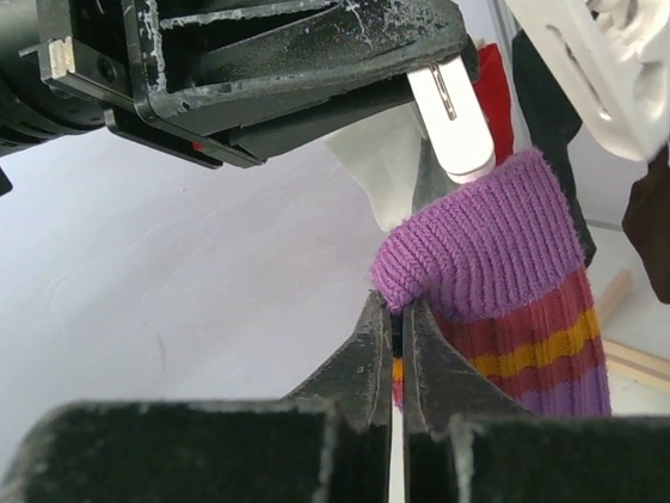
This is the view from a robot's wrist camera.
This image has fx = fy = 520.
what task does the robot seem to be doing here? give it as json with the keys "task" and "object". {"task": "hanging up or taking down an item at a clip", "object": "striped knit item, maybe a sock"}
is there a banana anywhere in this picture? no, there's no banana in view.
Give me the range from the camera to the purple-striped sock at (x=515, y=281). 14.1 centimetres.
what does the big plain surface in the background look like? it's a smooth, pale grey-white surface with a few faint marks on it.
